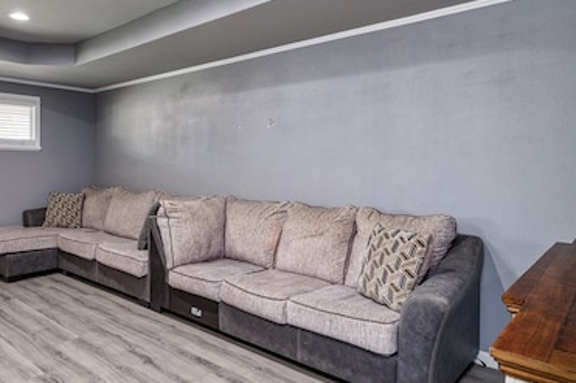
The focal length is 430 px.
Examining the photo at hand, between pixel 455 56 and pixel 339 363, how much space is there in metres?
2.13

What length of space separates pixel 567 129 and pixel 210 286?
8.17 ft

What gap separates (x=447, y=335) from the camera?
97.5 inches

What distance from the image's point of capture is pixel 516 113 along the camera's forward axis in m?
2.90

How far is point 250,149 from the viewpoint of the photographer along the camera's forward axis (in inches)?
166

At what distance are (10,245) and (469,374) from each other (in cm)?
429

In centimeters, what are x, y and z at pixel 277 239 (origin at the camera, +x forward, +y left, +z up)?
(364, 12, -39)

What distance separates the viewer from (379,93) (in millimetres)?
3399

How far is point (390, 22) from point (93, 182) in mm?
4658

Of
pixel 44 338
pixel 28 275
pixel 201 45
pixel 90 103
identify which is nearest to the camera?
pixel 44 338

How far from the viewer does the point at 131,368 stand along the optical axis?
2698 mm

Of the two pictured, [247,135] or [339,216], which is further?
[247,135]

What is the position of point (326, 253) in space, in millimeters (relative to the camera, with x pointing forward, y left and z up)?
(3283, -258, -445)

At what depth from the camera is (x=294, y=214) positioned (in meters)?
3.59

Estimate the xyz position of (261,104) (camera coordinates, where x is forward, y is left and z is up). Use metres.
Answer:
(4.09, 0.27, 0.85)

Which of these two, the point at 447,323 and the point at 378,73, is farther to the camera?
the point at 378,73

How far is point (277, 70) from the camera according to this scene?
13.0ft

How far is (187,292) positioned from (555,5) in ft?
10.2

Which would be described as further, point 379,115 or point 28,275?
point 28,275

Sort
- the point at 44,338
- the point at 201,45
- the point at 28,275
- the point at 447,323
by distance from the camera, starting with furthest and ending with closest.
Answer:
the point at 28,275 → the point at 201,45 → the point at 44,338 → the point at 447,323

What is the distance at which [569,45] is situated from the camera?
273cm

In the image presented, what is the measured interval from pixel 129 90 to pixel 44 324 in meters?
3.21

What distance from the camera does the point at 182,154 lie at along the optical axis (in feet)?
15.8
